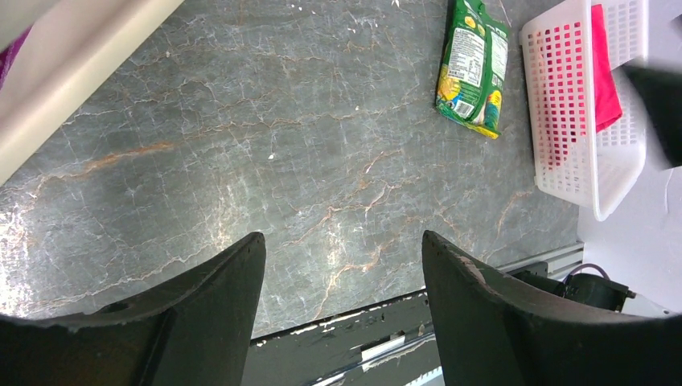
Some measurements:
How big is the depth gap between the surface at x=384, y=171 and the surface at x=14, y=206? ~180 mm
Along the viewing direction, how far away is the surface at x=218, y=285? ~93 mm
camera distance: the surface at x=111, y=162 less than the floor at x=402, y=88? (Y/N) Y
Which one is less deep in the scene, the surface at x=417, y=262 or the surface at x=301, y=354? the surface at x=301, y=354
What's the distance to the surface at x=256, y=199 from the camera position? ~294 mm
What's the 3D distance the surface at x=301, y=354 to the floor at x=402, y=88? ~296 mm
